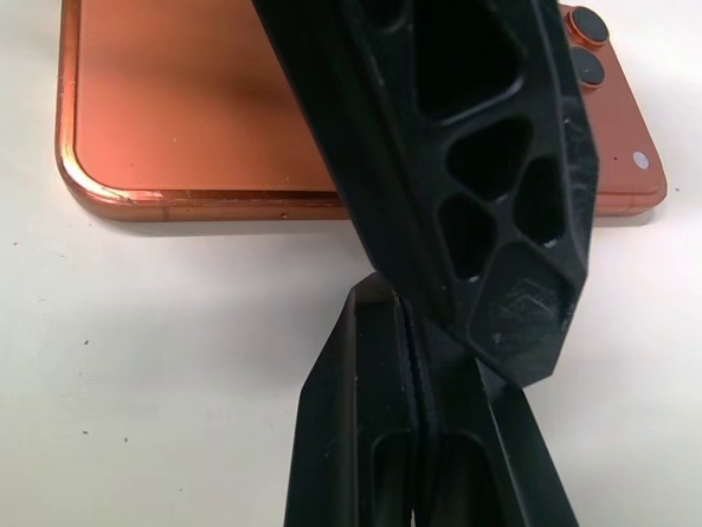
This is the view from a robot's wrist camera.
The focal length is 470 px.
Pixel (527, 313) closer than pixel (37, 214)?

yes

How far is pixel (270, 179) from where the picture was taken? (in inches) A rough figure will do. Tell me briefly.

About 4 in.

Is it the case that pixel (34, 44) lies farther from the camera than pixel (406, 355)?

yes

Camera-to-pixel (81, 110) range? (in inches) A rough figure will do. Tell me briefly.

It's roughly 4 in from the lens.

How far into the scene is pixel (249, 222), counting from the camera? (in inches) A rough figure will do. Tell me briefly.

About 4 in from the camera.

